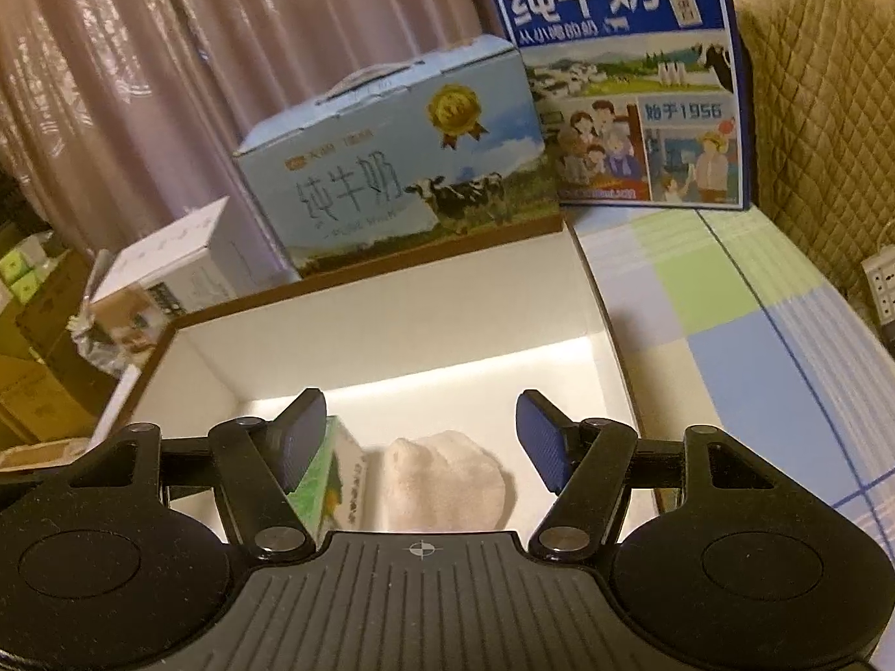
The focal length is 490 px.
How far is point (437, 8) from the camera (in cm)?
115.1
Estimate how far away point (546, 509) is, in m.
0.274
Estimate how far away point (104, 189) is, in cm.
142.9
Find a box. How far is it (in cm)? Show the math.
Pixel: (431, 151)
Opposite edges: (256, 198), (537, 119)
Apparent size = √((537 − 256)² + (198 − 119)²) = 292 px
True size ≈ 27.3 cm
Depth = focal length × true size ÷ apparent size = 490 × 27.3 ÷ 292 = 45.8 cm
